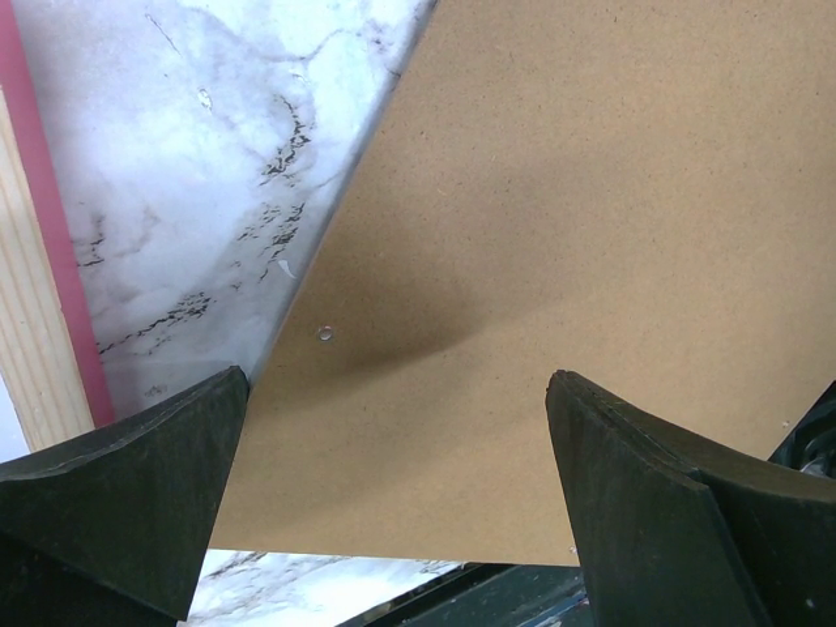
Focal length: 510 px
### If the pink bar at x=56, y=234 were nudged toward the picture's centre line, which way would it travel, left or right?
Right.

### To shove the pink bar at x=56, y=234 toward the middle of the image, which side of it do you press on, left or right?
Left.

